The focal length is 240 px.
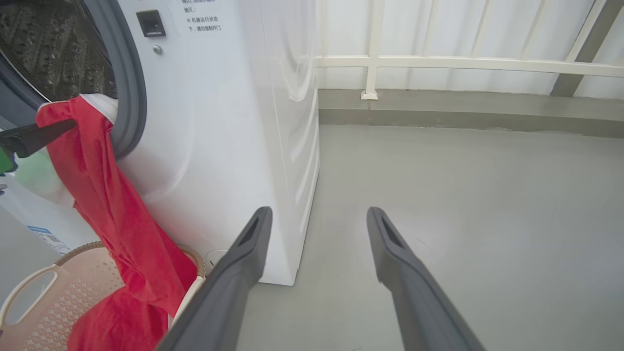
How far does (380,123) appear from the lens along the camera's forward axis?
0.938m

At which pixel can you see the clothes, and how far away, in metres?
(97,195), 0.321 metres

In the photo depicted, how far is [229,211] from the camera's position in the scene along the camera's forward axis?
0.326m

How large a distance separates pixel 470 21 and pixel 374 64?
1.175 ft

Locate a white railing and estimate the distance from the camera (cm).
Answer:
(438, 62), 88.5 cm

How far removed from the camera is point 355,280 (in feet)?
1.503

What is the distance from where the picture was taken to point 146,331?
37.1 centimetres

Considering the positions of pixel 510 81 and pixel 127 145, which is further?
pixel 510 81

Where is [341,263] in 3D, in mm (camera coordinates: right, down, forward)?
(58, 136, 491)

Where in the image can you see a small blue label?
(47,237)

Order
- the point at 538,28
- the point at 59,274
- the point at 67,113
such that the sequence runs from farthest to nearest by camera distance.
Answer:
the point at 538,28 → the point at 59,274 → the point at 67,113

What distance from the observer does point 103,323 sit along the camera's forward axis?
0.378 m

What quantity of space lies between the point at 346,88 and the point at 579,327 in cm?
100.8

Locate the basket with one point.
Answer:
(33,288)

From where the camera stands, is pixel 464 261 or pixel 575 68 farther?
pixel 575 68

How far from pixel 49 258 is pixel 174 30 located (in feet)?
2.116

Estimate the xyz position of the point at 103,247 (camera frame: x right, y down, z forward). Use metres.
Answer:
(-0.370, 0.089, 0.418)

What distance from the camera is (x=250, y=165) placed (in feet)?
0.874

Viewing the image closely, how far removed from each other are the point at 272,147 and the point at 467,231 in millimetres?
482

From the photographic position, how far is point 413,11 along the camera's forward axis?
2.742 ft

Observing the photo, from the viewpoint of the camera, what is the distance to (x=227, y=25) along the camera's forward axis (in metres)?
0.181
